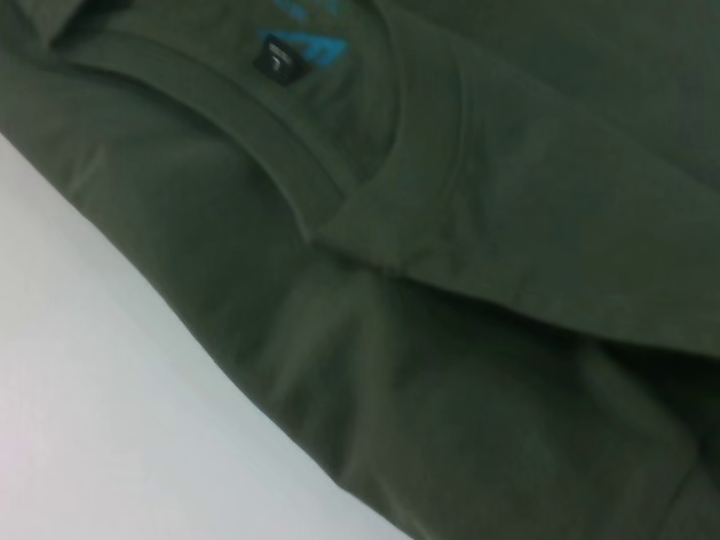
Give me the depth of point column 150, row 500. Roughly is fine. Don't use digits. twenty-one centimetres
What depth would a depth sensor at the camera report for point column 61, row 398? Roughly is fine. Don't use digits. twenty-two centimetres
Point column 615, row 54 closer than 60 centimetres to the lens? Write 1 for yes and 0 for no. 1
